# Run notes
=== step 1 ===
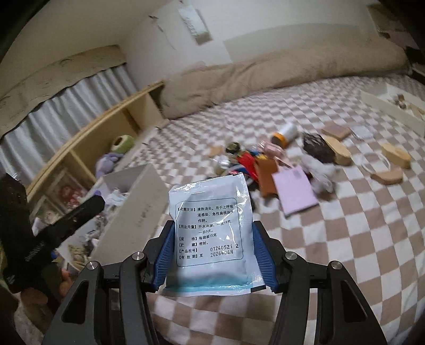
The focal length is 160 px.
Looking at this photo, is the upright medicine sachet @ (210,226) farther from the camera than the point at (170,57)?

No

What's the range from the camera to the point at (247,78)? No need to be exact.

In camera coordinates, the point at (247,78) has a depth of 0.82 m.

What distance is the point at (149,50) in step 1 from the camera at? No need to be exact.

The estimated depth of the point at (149,50) in step 1 from the camera is 0.98 m.

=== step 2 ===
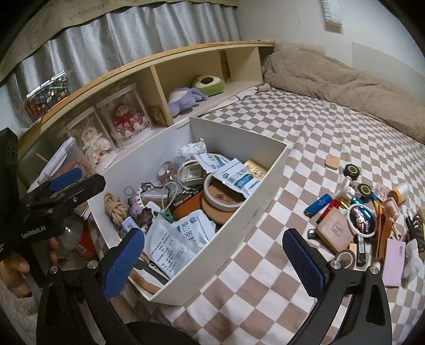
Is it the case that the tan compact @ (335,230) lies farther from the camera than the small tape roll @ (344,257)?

Yes

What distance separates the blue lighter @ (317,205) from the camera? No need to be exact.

The distance between the lens and the blue lighter @ (317,205) is 0.29 m.

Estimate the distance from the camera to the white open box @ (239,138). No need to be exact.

From the lens, the white open box @ (239,138) is about 0.33 m away.

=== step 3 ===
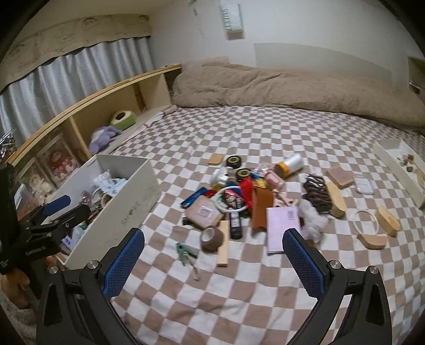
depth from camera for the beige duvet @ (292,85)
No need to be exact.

The estimated depth of the beige duvet @ (292,85) from the camera is 0.75 m.

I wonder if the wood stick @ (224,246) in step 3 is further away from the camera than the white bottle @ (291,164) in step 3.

No

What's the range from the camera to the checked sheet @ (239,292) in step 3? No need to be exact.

The camera's distance to the checked sheet @ (239,292) in step 3 comes out to 0.22 m.

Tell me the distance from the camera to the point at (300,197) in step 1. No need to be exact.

The point at (300,197) in step 1 sits 0.26 m from the camera.

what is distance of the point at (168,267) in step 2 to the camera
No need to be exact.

Relative to the camera, the point at (168,267) in step 2 sits at a depth of 0.20 m.

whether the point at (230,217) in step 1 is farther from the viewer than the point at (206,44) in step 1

No

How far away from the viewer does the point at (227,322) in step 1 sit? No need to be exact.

Looking through the camera, the point at (227,322) in step 1 is about 0.16 m away.

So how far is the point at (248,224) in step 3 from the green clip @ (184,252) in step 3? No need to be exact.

The segment joining the point at (248,224) in step 3 and the green clip @ (184,252) in step 3 has a length of 0.14 m.

